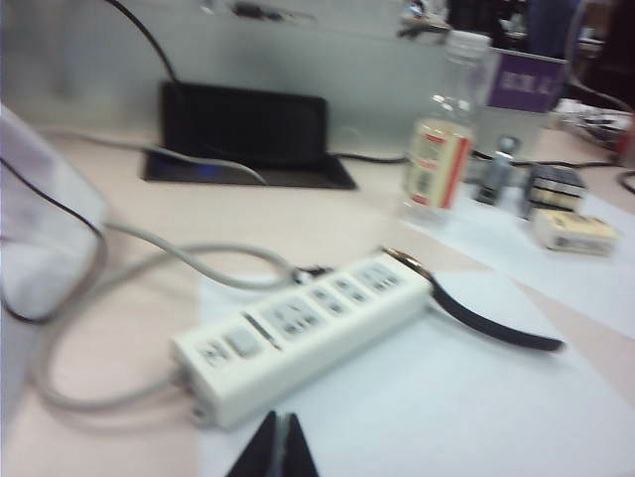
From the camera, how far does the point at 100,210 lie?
0.375m

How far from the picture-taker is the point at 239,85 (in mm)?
626

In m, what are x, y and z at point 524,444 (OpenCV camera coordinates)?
(0.124, 0.128, 0.283)

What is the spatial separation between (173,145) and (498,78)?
497mm

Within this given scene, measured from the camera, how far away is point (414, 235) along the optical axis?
50.3cm

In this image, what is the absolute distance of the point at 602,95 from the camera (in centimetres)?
101.0

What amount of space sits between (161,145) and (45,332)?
0.359 m

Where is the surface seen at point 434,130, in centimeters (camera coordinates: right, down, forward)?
(11.5, -11.5, 47.8)

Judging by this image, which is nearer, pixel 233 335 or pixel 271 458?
pixel 271 458

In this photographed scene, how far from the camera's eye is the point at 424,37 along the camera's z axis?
75.3 centimetres

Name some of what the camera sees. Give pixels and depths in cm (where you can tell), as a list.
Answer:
- power strip (299, 333): 28.8 cm
- cable (119, 400)
- watch (476, 318): 36.4 cm

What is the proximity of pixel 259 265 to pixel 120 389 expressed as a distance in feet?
0.528

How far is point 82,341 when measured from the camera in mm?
302

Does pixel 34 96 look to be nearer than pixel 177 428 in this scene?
No

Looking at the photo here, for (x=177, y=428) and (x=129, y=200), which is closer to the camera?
(x=177, y=428)

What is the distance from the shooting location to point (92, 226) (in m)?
0.352

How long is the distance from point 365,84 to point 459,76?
0.232 meters

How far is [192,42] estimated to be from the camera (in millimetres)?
582
